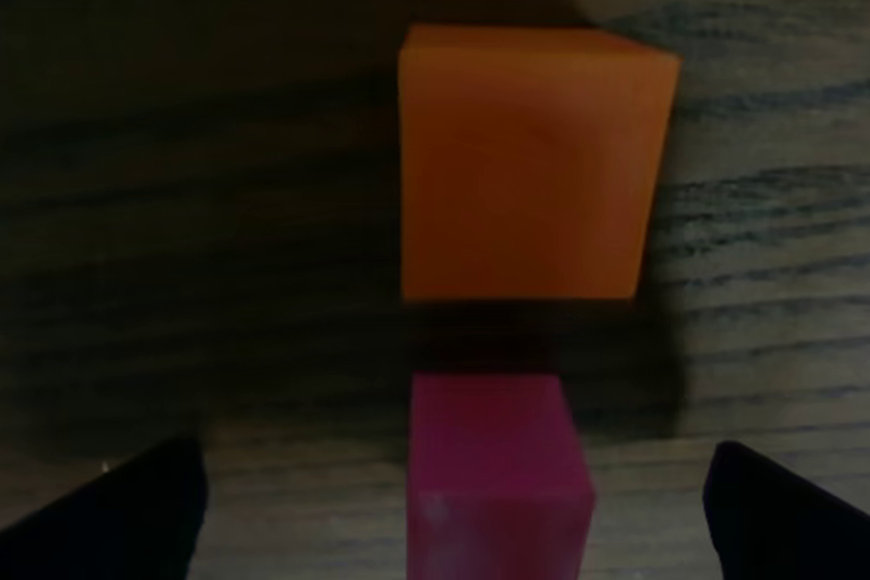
The three-part move needed to put the fingertips on the orange cube near x=533, y=158 is 1 cm to the right, 6 cm up and 2 cm back.
The Euclidean distance from the gripper fingertips to the magenta cube near x=496, y=473 is 2 cm.
